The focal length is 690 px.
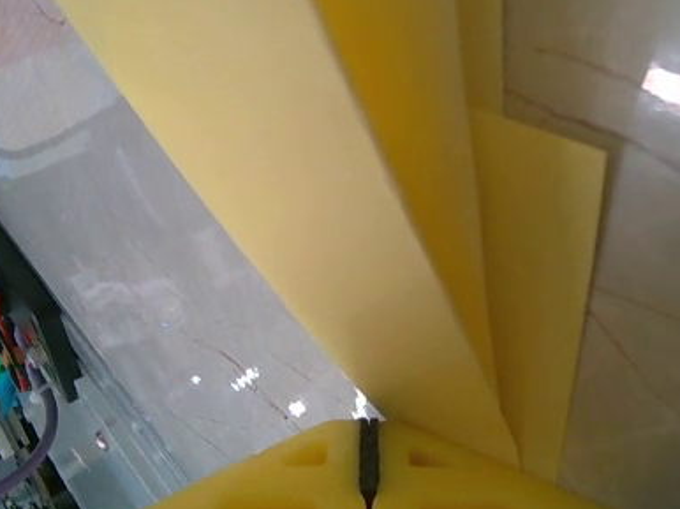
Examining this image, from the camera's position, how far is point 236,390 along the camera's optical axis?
147 millimetres

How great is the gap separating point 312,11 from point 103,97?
0.089 meters

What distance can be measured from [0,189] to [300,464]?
25.2cm

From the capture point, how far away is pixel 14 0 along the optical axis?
0.149 meters

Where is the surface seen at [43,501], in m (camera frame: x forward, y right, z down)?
(3.535, -1.456, 1.205)

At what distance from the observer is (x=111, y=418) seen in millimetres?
316

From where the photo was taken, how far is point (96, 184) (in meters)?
0.164

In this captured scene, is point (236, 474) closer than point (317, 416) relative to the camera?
Yes

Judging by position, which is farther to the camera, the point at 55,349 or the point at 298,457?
the point at 55,349

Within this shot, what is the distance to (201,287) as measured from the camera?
0.135 meters

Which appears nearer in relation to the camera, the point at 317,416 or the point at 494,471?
the point at 494,471

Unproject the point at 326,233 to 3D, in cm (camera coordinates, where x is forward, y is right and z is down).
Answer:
(7.1, -0.1, -0.2)

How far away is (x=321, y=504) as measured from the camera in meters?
0.071

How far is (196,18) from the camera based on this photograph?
0.210 ft

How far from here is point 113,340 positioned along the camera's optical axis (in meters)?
0.233

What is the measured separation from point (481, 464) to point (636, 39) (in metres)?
0.051

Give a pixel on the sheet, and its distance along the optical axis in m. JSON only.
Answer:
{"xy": [317, 90], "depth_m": 0.059}

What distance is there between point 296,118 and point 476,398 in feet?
0.111
